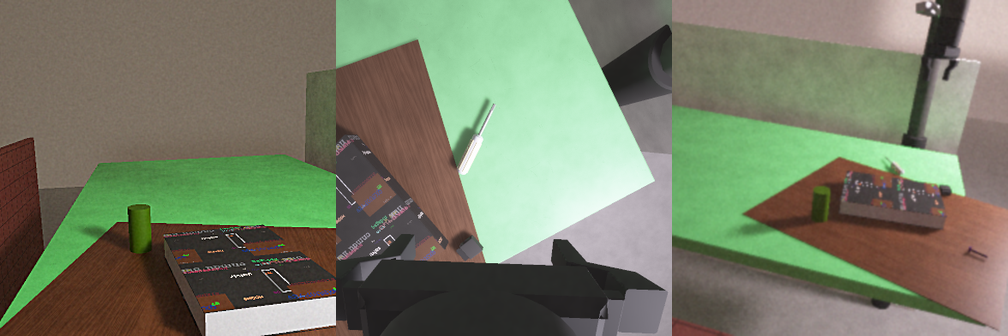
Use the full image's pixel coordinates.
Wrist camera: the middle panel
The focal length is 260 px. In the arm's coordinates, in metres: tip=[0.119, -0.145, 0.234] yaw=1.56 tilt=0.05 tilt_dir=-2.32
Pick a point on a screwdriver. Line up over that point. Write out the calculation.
Screwdriver: pixel (473, 146)
Where the gripper would land: (492, 180)
Offset right in the picture ≈ -0.030 m
Offset up in the picture ≈ 0.054 m
Picture right, in the arm's axes = (cos(yaw), sin(yaw)) = (cos(1.56), sin(1.56)) = (0.011, 1.000)
Picture up, in the arm's axes = (-sin(yaw), cos(yaw)) = (-1.000, 0.011)
Move = offset right × picture right + offset up × picture up = -0.030 × (0.011, 1.000) + 0.054 × (-1.000, 0.011) = (-0.054, -0.029) m
Goal = tip + move = (0.119, -0.145) + (-0.054, -0.029) = (0.065, -0.174) m
Length of the move = √((-0.054)² + (-0.029)²) = 0.061 m
Already lined up (within 0.02 m)? 0.061 ≥ 0.02, so no
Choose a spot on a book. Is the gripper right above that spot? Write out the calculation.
Book: pixel (359, 205)
Where the gripper would land: (492, 180)
Offset right in the picture ≈ -0.207 m
Offset up in the picture ≈ -0.040 m
Picture right, in the arm's axes = (cos(yaw), sin(yaw)) = (cos(1.56), sin(1.56)) = (0.011, 1.000)
Picture up, in the arm's axes = (-sin(yaw), cos(yaw)) = (-1.000, 0.011)
Move = offset right × picture right + offset up × picture up = -0.207 × (0.011, 1.000) + (-0.040) × (-1.000, 0.011) = (0.038, -0.207) m
Goal = tip + move = (0.119, -0.145) + (0.038, -0.207) = (0.157, -0.352) m
Length of the move = √(0.038² + (-0.207)²) = 0.210 m
Lined up (within 0.02 m)? 0.210 ≥ 0.02, so no
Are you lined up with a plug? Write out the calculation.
Plug: pixel (469, 248)
Where the gripper would land: (492, 180)
Offset right in the picture ≈ -0.032 m
Offset up in the picture ≈ -0.112 m
Picture right, in the arm's axes = (cos(yaw), sin(yaw)) = (cos(1.56), sin(1.56)) = (0.011, 1.000)
Picture up, in the arm's axes = (-sin(yaw), cos(yaw)) = (-1.000, 0.011)
Move = offset right × picture right + offset up × picture up = -0.032 × (0.011, 1.000) + (-0.112) × (-1.000, 0.011) = (0.112, -0.033) m
Goal = tip + move = (0.119, -0.145) + (0.112, -0.033) = (0.231, -0.178) m
Length of the move = √(0.112² + (-0.033)²) = 0.117 m
Lined up (within 0.02 m)? 0.117 ≥ 0.02, so no
